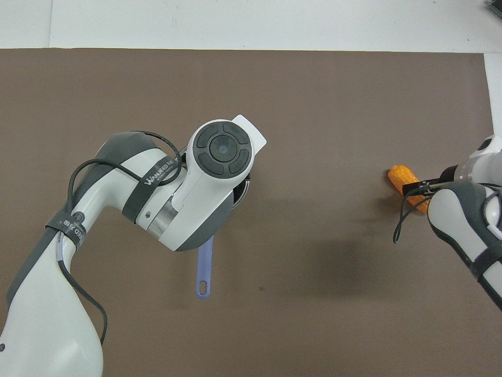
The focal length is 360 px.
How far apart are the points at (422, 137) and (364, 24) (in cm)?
33.3
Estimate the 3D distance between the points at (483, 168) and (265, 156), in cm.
42.8
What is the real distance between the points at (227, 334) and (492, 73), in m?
0.948
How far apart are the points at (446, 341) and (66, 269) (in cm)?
88.5
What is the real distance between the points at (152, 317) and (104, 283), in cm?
14.0
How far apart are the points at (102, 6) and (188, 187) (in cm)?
75.5
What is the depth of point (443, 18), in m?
0.959
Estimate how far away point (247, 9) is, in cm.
95.9
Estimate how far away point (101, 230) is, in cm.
86.3
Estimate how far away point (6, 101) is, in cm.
89.9
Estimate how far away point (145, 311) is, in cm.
84.3
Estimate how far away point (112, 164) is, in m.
0.439
